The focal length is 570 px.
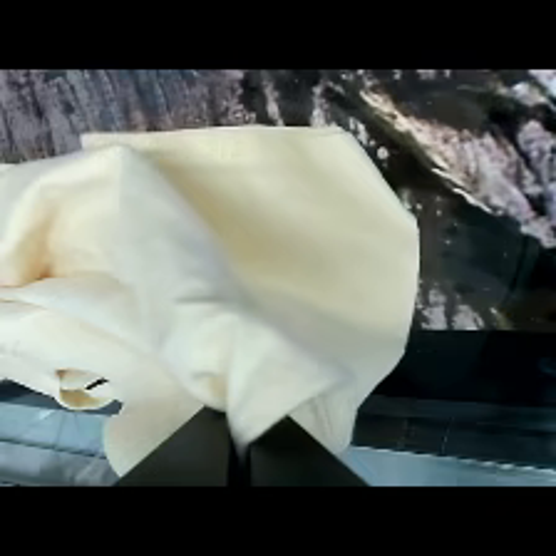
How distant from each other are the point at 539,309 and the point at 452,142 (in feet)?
0.28

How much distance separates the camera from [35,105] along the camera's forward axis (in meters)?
0.33

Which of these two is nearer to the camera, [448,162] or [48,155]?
[448,162]

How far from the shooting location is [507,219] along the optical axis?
251 mm

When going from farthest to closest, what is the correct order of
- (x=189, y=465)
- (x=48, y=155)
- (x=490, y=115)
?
(x=48, y=155) > (x=490, y=115) > (x=189, y=465)

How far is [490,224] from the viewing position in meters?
0.26

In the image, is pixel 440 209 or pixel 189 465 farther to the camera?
pixel 440 209

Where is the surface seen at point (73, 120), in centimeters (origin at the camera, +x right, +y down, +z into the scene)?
(-9.6, -10.8, 32.6)

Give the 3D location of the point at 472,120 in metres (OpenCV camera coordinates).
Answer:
(0.097, -0.080, 0.240)

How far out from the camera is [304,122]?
271 mm

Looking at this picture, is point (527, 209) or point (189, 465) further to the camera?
point (527, 209)

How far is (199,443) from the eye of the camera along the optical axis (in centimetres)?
14.8

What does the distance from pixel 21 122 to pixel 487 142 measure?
0.26 metres

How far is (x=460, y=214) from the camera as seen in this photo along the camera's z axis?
0.26 metres

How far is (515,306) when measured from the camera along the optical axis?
26.6 centimetres

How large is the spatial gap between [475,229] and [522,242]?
0.066 feet

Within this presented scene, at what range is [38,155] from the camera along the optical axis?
347mm

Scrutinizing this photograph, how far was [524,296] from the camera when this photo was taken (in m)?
0.26

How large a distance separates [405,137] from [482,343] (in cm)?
10.8

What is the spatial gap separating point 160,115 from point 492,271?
0.18 meters

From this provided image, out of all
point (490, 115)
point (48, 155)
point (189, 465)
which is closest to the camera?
point (189, 465)

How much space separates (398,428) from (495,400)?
56 millimetres

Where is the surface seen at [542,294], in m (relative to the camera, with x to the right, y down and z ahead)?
(0.136, -0.007, 0.259)
